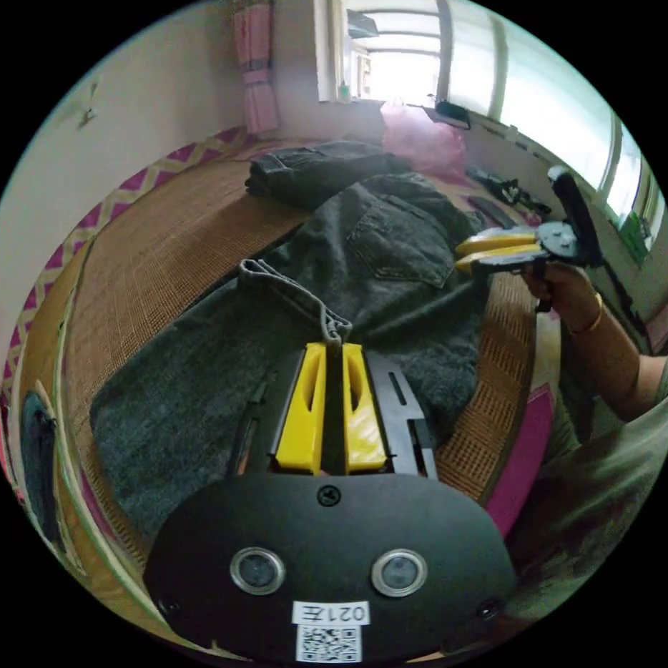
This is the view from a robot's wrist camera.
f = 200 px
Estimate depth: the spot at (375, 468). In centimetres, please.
5.8 cm
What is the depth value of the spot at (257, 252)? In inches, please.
8.9 in
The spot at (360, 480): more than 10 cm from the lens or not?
no
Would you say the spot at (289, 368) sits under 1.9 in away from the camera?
no
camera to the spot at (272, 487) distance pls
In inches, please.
1.8 in
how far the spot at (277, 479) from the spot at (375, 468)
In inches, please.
1.3 in
